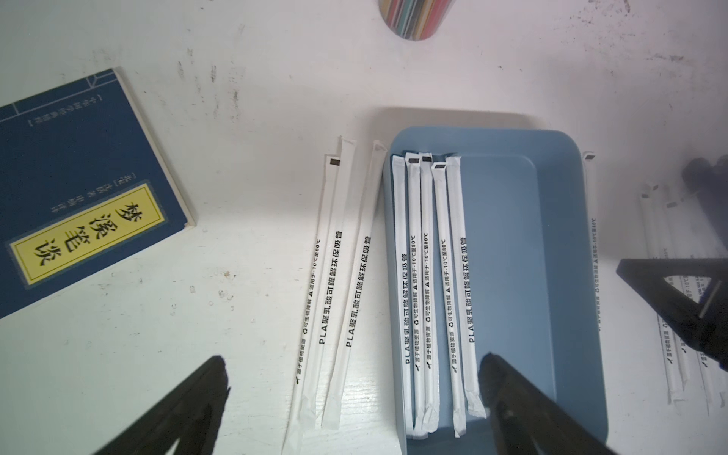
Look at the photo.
the dark blue book left/right of gripper: Left.
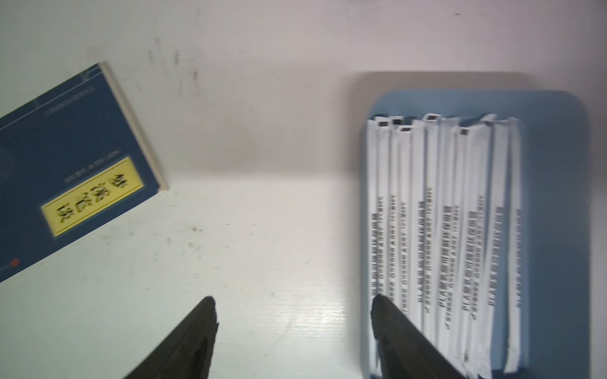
the blue-grey storage box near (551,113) left/right of gripper: Right.
